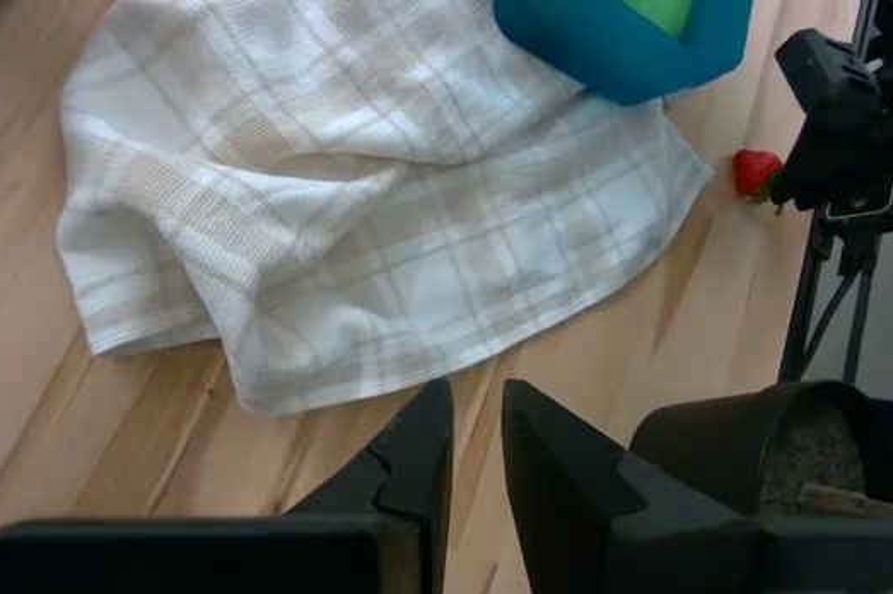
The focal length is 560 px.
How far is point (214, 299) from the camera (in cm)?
19.3
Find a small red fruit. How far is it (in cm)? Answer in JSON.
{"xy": [757, 164], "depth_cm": 39.4}
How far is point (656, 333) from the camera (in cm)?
36.2
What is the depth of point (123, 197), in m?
0.191
